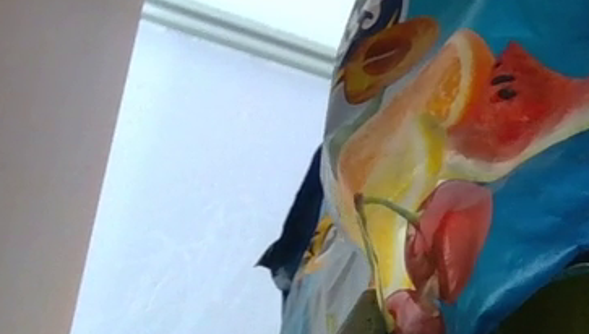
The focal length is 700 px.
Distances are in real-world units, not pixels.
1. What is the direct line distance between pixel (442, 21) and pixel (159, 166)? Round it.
approx 0.68 meters
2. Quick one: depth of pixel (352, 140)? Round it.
Roughly 0.15 meters.
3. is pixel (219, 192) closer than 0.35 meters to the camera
Nope.
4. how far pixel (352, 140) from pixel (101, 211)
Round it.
~0.68 meters
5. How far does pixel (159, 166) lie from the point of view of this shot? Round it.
0.81 meters, roughly.
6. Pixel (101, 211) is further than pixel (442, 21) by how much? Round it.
The gap is 0.65 meters.
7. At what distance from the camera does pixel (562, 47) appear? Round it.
Depth: 0.12 meters.
